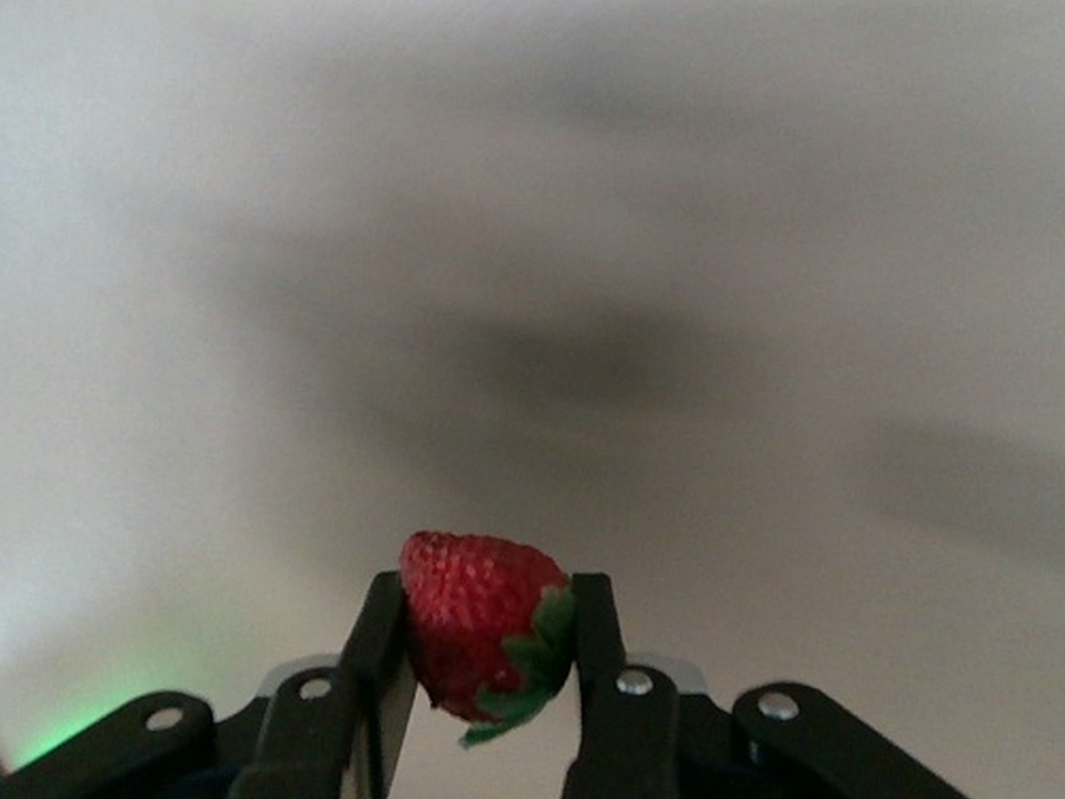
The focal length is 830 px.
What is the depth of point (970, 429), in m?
0.229
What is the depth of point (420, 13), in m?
0.271
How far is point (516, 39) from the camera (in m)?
0.258
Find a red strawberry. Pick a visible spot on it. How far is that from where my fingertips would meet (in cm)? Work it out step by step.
Where the fingertips would meet: pixel (494, 616), depth ≈ 16.4 cm
Red strawberry: pixel (488, 599), depth ≈ 14.0 cm
Forward = object depth - fingertip depth = 14.0 - 16.4 = -2.4 cm
Right of the fingertips ≈ 0.1 cm
Down from the fingertips ≈ -1.2 cm
Distance = sqrt(forward^2 + right^2 + down^2) = sqrt((-2.4)^2 + 0.1^2 + (-1.2)^2) = 2.7 cm
